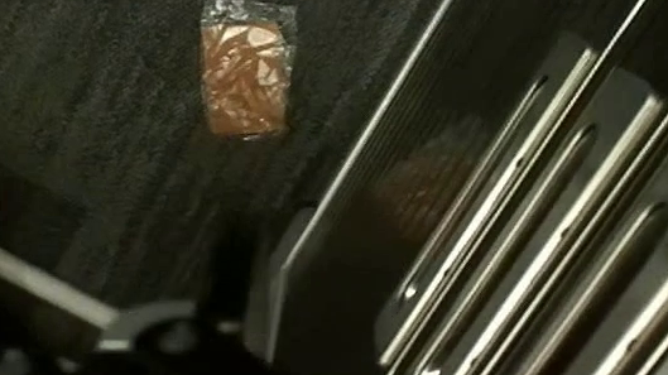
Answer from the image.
<question>What depth does the camera see the spot at <123, 169> at?</question>
<answer>1.30m</answer>
<question>What's the 3D distance the spot at <37, 183> to the spot at <168, 80>?</question>
<answer>0.24m</answer>
<question>What depth would a depth sensor at the camera report for the spot at <37, 183>?</question>
<answer>1.30m</answer>
<question>how far apart the spot at <119, 123> and the spot at <48, 227></question>
<answer>0.19m</answer>
